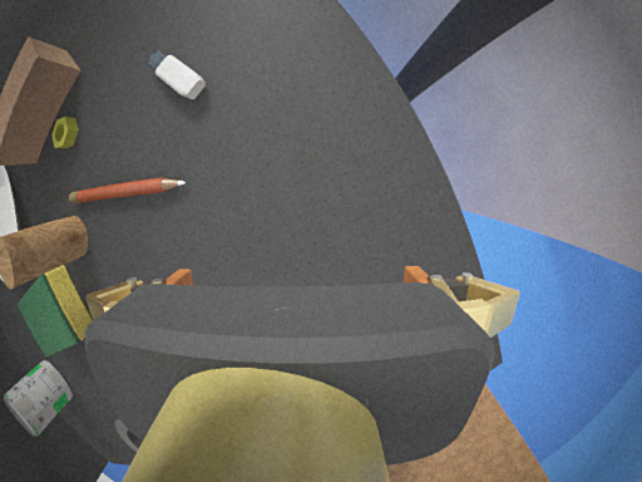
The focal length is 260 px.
Q1. Which direction, left or right, aligns the end effector with the cylinder near (40, 249)?
A1. Left.

Q2. Please give the horizontal and the vertical move that line up the jaws with the pen. In mm, please.
A2. Left by 129mm, up by 47mm.

Q3. Suppose you drive the end effector forward by 30mm. Would you still come up short of the nut?
A3. Yes.

